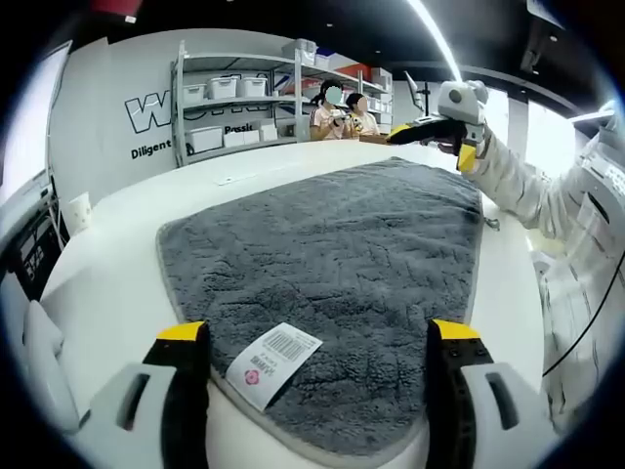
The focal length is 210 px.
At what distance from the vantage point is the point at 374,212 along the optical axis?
26.1 centimetres

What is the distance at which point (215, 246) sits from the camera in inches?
7.66

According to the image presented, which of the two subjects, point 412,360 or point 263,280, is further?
point 263,280

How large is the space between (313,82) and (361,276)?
390.2 cm

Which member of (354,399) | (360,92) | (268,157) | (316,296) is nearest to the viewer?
(354,399)

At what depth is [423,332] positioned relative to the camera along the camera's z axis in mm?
105

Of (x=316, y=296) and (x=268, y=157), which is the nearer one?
(x=316, y=296)

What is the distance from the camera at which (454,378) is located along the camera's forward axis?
0.049 m

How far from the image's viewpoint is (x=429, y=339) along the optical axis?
0.319 ft

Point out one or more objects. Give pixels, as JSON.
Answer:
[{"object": "table", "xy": [117, 254]}]

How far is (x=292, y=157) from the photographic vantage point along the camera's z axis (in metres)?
0.689

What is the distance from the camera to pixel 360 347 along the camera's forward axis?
10.2cm

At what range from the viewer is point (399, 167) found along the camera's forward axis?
0.533 m

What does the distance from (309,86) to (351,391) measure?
3826 millimetres

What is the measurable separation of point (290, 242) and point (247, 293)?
74 millimetres

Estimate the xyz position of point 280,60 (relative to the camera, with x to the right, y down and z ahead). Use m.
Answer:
(-0.447, -2.190, 1.884)

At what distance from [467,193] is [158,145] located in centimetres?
278.9

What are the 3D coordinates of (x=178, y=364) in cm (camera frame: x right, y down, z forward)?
(-5.8, 5.5, 5.8)
